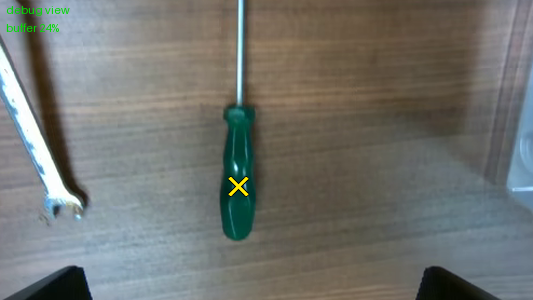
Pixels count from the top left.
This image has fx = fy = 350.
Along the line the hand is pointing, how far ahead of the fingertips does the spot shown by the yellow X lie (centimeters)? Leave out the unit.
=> 8.1
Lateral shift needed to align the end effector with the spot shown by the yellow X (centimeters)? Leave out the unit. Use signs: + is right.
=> -0.9
